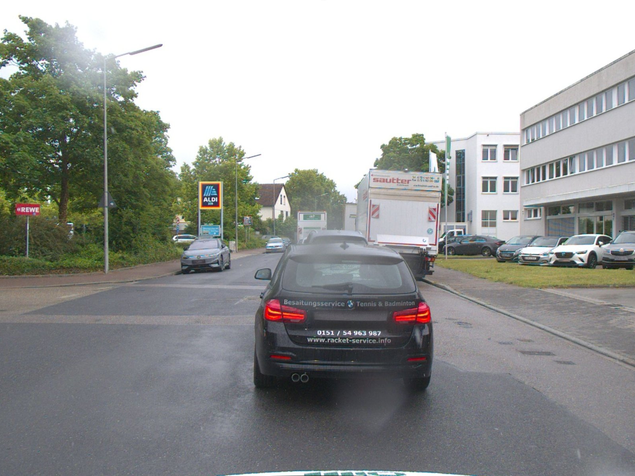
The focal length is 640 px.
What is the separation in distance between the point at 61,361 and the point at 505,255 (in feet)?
93.6

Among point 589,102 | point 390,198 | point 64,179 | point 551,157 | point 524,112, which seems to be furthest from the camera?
point 524,112

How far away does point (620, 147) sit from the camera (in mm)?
42809

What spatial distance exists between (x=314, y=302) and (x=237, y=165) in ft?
213

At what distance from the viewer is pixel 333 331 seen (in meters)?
5.68

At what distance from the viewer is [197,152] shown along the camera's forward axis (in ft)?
229

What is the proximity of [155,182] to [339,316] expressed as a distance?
32.7 meters

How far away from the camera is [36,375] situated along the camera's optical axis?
7104 millimetres

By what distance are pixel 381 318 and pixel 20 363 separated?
4.71 meters

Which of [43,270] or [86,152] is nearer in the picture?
[43,270]

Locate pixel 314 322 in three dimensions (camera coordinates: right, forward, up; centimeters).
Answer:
(-3, 578, -72)

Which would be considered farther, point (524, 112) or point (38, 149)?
point (524, 112)

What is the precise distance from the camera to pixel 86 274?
2512cm

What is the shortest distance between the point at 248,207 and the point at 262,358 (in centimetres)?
6708

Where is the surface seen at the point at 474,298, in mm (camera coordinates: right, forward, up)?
(4209, 17186, -1536)

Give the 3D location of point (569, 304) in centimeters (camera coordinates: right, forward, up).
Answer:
(587, 1492, -148)

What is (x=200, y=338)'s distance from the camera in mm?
9541

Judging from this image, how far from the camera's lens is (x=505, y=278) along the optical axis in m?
21.8

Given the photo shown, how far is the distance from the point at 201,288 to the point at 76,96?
45.3 ft

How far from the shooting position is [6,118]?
90.0 ft

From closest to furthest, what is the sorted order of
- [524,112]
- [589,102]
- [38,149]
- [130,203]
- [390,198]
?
[390,198] < [38,149] < [130,203] < [589,102] < [524,112]

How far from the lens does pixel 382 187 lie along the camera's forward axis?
22.3 metres

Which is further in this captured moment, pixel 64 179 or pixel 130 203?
pixel 130 203
